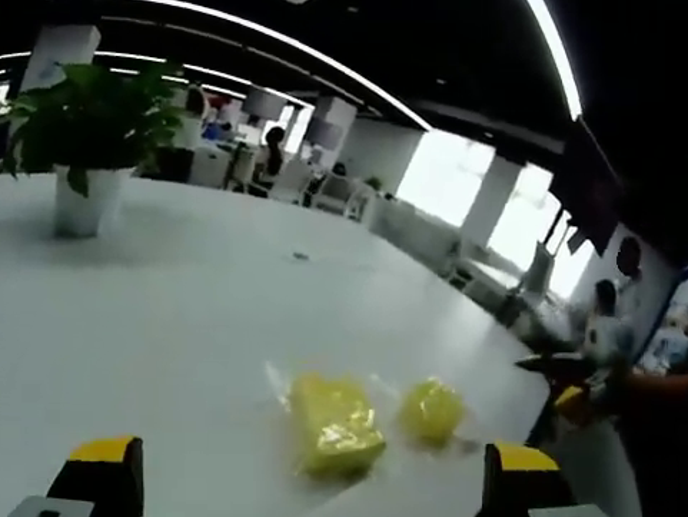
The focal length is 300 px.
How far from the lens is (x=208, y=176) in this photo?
293.0cm

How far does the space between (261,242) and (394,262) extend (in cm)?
51.7

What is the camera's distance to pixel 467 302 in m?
1.00

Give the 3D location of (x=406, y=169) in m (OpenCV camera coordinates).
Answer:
(1.264, -1.782, 5.798)

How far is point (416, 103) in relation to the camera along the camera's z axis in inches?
187.64

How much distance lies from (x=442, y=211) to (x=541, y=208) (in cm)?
182.3

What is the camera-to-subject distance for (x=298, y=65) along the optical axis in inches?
192.11

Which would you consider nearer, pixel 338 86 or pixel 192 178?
pixel 192 178

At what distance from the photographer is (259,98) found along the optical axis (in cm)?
304.9

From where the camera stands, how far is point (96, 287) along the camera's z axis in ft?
0.97

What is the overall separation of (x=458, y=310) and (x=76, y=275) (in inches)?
36.36

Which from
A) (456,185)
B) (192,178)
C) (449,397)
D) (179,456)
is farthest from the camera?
(456,185)

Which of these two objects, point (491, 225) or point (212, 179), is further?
point (491, 225)

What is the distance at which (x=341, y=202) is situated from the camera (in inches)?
141.40

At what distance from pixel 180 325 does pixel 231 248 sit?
11.53 inches

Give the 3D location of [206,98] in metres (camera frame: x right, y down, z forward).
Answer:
(-1.132, -1.447, 2.184)

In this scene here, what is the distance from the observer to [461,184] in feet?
16.76
